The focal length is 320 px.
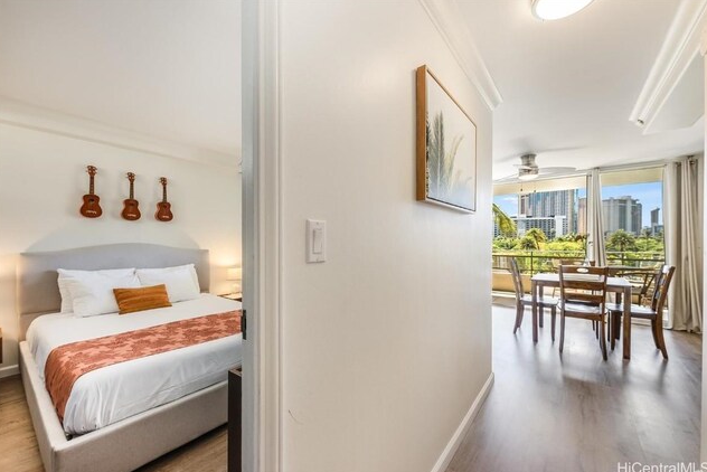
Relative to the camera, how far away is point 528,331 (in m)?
4.07

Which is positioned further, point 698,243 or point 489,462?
point 698,243

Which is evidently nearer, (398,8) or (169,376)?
(398,8)

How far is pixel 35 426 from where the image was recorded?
1.88 meters

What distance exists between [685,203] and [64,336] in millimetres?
6796

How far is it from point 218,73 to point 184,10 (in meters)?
0.61

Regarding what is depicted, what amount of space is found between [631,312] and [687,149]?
2.37 metres

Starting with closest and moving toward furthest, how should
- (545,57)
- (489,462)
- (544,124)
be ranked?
(489,462) → (545,57) → (544,124)

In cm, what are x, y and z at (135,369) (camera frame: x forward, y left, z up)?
(169, 117, -72)

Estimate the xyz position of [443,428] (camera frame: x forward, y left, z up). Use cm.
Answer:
(169, -48, -103)

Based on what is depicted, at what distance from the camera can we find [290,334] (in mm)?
802

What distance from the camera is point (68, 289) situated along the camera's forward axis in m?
2.80

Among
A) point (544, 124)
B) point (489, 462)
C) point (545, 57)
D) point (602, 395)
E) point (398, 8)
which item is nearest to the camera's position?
point (398, 8)

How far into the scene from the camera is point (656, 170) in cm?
467

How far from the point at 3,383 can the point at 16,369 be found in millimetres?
151

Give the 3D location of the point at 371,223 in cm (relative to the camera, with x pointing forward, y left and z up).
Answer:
(111, -7, 5)

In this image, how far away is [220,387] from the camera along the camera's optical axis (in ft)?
6.55

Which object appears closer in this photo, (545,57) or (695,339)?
(545,57)

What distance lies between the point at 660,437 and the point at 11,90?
513 centimetres

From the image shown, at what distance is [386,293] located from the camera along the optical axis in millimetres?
1201

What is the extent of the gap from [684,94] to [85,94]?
4501 millimetres

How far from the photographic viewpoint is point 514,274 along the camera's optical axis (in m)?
4.01

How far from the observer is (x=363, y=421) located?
3.55ft
